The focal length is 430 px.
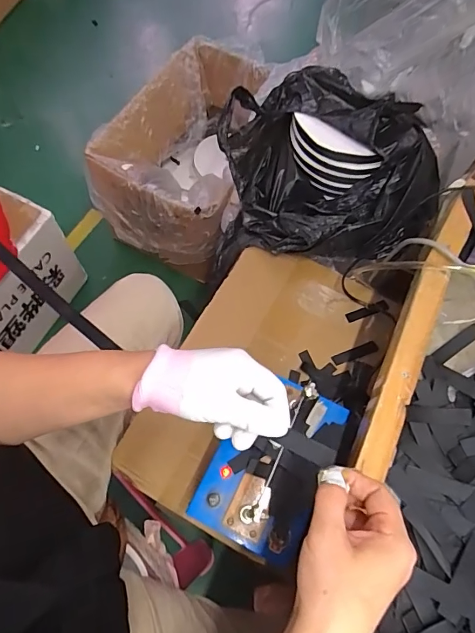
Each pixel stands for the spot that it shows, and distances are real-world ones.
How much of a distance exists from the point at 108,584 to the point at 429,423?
322 millimetres

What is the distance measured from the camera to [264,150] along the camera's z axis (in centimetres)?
76.9

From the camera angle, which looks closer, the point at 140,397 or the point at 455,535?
the point at 140,397

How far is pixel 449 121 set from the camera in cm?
60.5

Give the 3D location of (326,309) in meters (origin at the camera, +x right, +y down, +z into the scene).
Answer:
(0.140, -0.011, 0.673)

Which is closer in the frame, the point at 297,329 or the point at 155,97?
the point at 297,329

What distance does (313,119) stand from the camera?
0.699 meters

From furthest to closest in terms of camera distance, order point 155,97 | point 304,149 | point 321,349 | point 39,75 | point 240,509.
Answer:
point 39,75 > point 155,97 > point 304,149 > point 321,349 > point 240,509

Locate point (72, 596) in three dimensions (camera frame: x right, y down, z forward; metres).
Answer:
(-0.110, 0.186, 0.284)

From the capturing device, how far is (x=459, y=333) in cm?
45.6

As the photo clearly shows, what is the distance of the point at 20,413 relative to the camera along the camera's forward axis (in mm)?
330

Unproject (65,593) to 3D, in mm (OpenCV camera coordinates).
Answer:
(-112, 180, 277)

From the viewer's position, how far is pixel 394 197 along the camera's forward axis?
25.20 inches

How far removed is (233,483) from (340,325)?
31.7cm

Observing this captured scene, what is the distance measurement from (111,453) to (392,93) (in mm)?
680

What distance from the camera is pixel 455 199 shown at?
1.658ft

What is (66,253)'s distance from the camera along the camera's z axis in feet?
3.364

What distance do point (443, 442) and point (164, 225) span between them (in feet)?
2.535

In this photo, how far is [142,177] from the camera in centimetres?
99.0

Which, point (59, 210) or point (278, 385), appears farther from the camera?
point (59, 210)

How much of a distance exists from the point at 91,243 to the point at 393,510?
117.8 cm

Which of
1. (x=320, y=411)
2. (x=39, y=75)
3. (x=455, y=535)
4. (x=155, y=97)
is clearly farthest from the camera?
(x=39, y=75)

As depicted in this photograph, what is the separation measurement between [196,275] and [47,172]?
2.373ft
